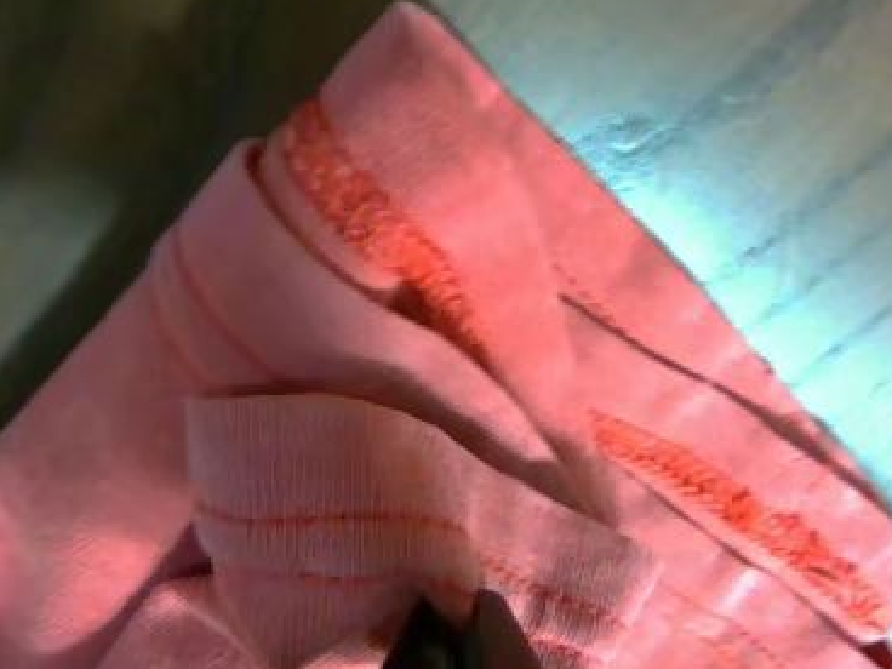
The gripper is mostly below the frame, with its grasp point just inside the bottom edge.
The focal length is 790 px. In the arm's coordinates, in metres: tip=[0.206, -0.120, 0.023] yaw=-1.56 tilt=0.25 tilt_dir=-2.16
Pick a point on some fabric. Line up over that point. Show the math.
Fabric: at (415, 393)
Where the gripper would land: (404, 460)
Offset right in the picture ≈ -0.002 m
Offset up in the picture ≈ 0.029 m
Picture right, in the arm's axes = (cos(yaw), sin(yaw)) = (cos(-1.56), sin(-1.56)) = (0.011, -1.000)
Picture up, in the arm's axes = (-sin(yaw), cos(yaw)) = (1.000, 0.011)
Move = offset right × picture right + offset up × picture up = -0.002 × (0.011, -1.000) + 0.029 × (1.000, 0.011) = (0.029, 0.002) m
Goal = tip + move = (0.206, -0.120) + (0.029, 0.002) = (0.235, -0.118) m
Length of the move = √(0.029² + 0.002²) = 0.029 m
Lined up before moving (within 0.02 m)? 0.029 ≥ 0.02, so no
